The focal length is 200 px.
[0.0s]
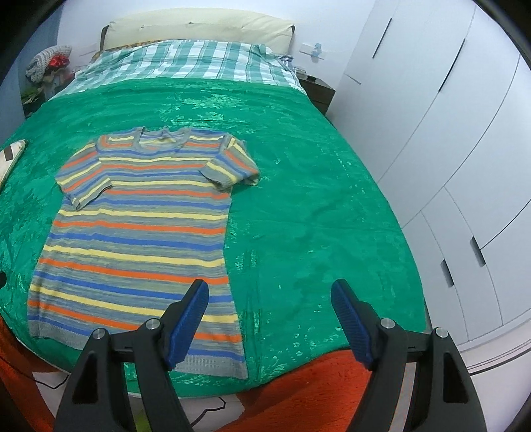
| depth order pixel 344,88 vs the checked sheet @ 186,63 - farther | pixel 344,88 |
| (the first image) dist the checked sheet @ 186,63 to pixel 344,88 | 154 centimeters |
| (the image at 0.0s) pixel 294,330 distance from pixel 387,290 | 21 centimeters |
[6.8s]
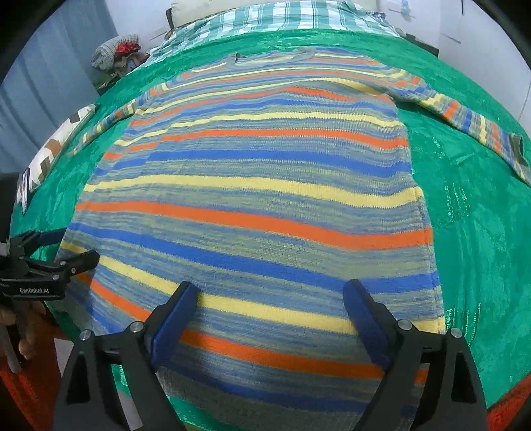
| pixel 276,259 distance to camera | 12 centimeters |
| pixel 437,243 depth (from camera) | 10 centimeters |
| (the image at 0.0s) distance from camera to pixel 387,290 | 33 centimeters |
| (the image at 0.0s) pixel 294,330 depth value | 27 centimeters |
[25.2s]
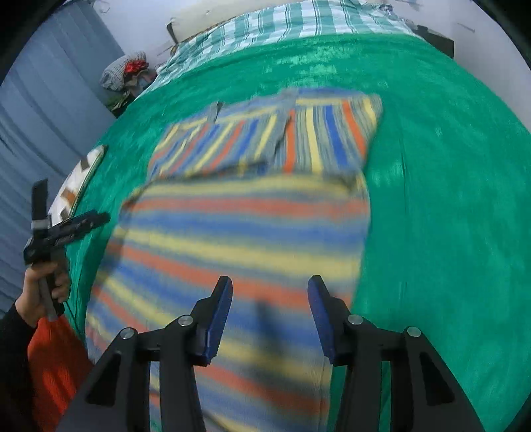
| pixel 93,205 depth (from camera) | 43 centimeters |
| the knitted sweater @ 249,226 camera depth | 22 centimeters |
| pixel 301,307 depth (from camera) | 16 centimeters |
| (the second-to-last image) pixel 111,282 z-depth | 13 centimeters |
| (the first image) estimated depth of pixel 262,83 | 95 centimeters |
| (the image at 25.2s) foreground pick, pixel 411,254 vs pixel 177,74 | pixel 411,254 |
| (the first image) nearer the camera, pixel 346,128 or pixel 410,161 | pixel 410,161 |
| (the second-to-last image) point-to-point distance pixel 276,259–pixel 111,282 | 14 centimeters |
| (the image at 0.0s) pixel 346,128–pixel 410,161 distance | 83 centimeters |
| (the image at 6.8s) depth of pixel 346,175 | 14 centimeters |
